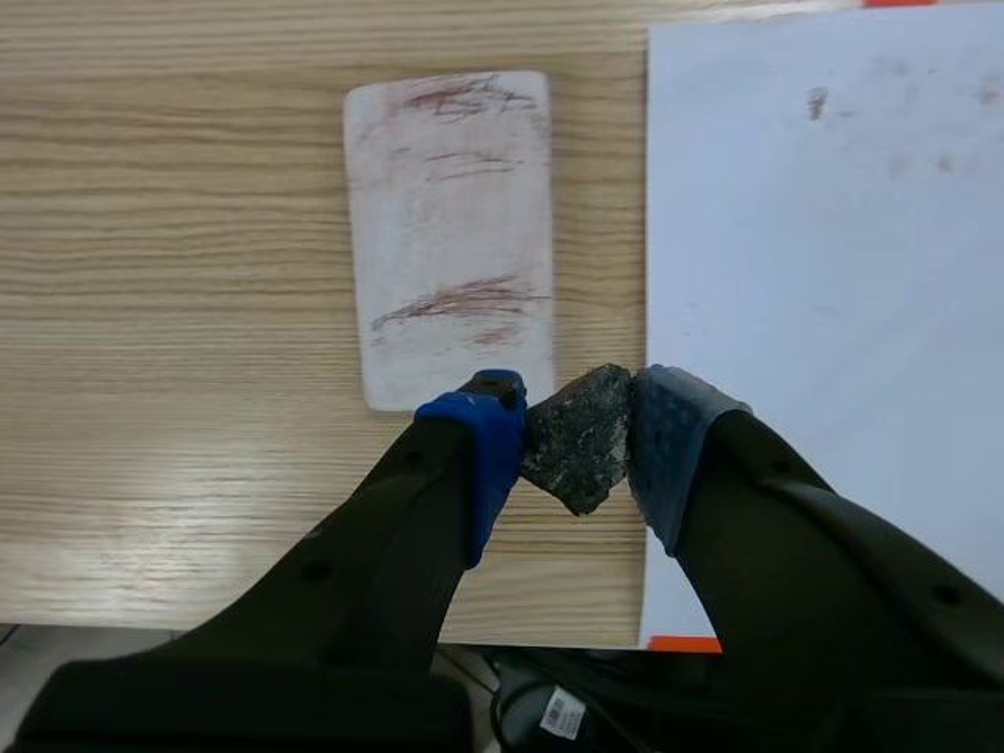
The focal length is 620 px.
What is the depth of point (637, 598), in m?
0.216
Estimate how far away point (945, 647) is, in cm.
6.1
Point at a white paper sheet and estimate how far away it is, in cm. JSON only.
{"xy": [832, 283], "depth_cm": 19.1}
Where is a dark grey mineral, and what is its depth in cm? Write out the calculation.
Position in the image: (576, 457)
Edge pixels: (570, 510), (581, 377)
Size in the image = √((581 − 570)² + (510 − 377)²) = 133 px
Physical size ≈ 2.9 cm
Depth = focal length × physical size / size in the image = 620 × 2.9 / 133 = 13.5 cm
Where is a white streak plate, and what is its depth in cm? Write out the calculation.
Position in the image: (451, 234)
Edge pixels: (351, 247), (552, 235)
Size in the image = √((552 − 351)² + (247 − 235)²) = 201 px
Physical size ≈ 6.1 cm
Depth = focal length × physical size / size in the image = 620 × 6.1 / 201 = 18.8 cm
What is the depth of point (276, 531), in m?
0.222
